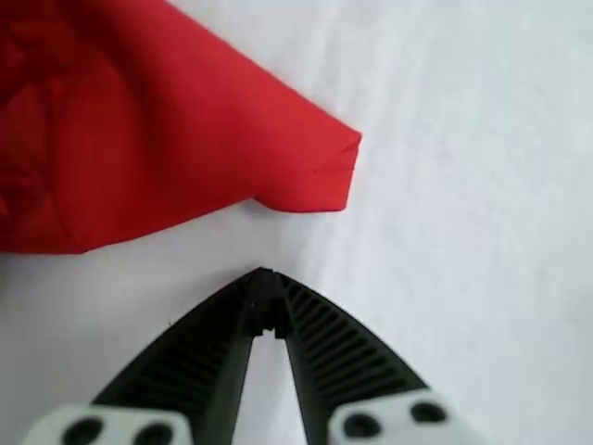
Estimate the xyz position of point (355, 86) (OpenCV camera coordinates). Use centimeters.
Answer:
(1.7, -3.9, 12.1)

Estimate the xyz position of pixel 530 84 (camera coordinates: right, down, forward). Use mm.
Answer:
(63, -37, 113)

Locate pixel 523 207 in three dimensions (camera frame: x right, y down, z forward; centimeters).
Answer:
(6.4, -0.4, 11.9)

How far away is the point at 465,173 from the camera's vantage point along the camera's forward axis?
11.9cm

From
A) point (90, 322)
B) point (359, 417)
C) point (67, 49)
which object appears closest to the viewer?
point (359, 417)

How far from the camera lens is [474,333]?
0.419 ft

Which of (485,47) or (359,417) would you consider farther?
(485,47)

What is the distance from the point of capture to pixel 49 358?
0.14m

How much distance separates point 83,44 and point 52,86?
0.01 meters

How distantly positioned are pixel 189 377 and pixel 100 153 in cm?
6.5

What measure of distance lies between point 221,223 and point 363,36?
0.07 meters

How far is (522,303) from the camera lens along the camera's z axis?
125 millimetres

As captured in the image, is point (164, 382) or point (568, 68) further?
point (568, 68)

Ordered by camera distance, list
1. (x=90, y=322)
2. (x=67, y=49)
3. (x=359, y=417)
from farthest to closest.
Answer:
(x=90, y=322) → (x=67, y=49) → (x=359, y=417)

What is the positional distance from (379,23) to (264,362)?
0.11 metres

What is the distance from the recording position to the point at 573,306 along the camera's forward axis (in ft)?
0.41

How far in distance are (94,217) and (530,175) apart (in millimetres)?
122

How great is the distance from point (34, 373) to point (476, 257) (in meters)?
0.15

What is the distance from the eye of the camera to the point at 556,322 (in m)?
0.12

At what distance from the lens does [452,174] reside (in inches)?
4.70

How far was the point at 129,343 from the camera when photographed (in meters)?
0.14

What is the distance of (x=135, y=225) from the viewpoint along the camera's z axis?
0.12 metres

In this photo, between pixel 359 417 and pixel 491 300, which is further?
pixel 491 300
